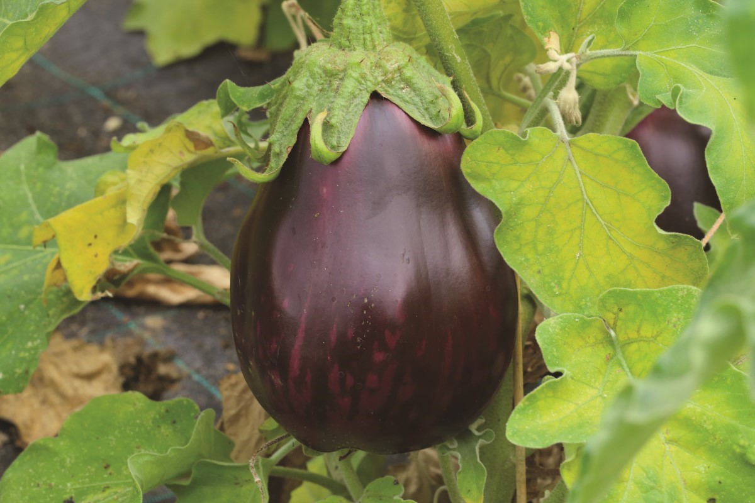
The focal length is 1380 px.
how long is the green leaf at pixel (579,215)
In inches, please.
4.3 inches
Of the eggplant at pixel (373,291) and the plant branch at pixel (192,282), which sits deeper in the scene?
The plant branch
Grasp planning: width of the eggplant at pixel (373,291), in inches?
4.5 inches
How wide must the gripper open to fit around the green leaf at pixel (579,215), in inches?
2.8 inches
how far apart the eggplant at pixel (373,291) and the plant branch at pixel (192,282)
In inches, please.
8.2 inches
